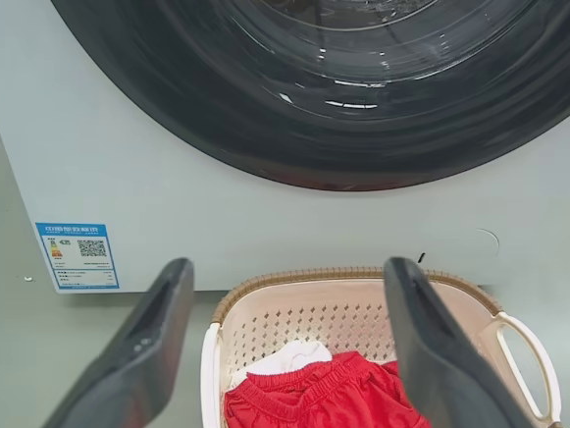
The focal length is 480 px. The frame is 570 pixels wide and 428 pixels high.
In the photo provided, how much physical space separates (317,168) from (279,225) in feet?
0.38

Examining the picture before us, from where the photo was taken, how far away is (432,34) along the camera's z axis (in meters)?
0.45

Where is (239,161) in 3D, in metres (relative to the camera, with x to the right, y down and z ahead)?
(-0.042, -0.048, 0.451)

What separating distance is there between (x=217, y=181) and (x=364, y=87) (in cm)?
17.4

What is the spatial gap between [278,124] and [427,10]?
174 millimetres

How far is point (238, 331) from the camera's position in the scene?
1.579 ft

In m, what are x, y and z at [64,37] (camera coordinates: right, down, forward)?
(-0.179, -0.142, 0.396)

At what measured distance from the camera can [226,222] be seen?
1.776 feet

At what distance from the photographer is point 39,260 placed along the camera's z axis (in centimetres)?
66.1

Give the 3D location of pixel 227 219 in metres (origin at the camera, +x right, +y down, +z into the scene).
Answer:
(-0.066, 0.007, 0.540)

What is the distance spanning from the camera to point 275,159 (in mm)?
449

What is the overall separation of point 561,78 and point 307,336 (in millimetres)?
360

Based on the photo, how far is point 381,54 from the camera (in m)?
0.45

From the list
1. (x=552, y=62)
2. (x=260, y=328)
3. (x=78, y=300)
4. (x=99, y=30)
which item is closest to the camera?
(x=99, y=30)

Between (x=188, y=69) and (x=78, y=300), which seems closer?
(x=188, y=69)

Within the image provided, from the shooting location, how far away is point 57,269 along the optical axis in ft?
1.87

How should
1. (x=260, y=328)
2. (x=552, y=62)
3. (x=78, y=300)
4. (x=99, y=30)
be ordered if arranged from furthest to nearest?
(x=78, y=300) → (x=260, y=328) → (x=552, y=62) → (x=99, y=30)

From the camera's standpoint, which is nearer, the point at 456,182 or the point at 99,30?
the point at 99,30

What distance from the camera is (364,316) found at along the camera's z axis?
529 millimetres

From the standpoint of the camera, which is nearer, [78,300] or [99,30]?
[99,30]

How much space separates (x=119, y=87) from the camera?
41.1 centimetres

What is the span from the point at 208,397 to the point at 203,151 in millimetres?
220

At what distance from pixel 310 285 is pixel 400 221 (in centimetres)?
14.6
